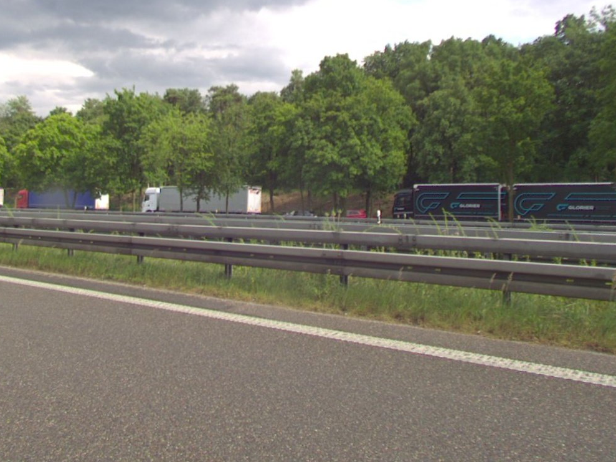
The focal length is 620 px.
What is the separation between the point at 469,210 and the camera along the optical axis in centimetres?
5583

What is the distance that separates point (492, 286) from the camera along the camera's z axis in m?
6.85

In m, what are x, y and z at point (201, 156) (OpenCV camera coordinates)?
(-9.00, -6.11, 51.64)

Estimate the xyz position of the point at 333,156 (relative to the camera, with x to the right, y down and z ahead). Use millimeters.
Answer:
(1543, -4558, 39236)

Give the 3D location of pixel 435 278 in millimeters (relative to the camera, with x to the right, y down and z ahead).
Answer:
(1386, 502, 7257)

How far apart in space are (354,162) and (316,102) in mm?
5353

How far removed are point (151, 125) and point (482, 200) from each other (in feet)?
93.6

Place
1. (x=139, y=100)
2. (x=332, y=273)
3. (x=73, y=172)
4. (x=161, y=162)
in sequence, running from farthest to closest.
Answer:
(x=73, y=172), (x=139, y=100), (x=161, y=162), (x=332, y=273)

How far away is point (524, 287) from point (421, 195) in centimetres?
5239

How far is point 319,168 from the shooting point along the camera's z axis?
40033 mm

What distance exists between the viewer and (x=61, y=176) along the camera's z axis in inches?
2259

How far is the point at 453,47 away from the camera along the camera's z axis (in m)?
70.2

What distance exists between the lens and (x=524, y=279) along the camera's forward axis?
6.74 meters

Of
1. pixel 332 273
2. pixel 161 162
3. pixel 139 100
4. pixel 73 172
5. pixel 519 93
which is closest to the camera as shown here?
pixel 332 273

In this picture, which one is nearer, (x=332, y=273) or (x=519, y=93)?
(x=332, y=273)

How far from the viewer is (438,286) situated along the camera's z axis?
8.52 metres

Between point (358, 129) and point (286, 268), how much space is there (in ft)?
108

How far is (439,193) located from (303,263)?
50718 millimetres

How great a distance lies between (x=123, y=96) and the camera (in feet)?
179

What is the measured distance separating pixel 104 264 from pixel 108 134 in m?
47.4

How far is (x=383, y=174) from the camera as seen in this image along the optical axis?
42781mm

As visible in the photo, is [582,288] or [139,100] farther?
[139,100]

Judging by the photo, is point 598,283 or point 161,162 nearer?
point 598,283
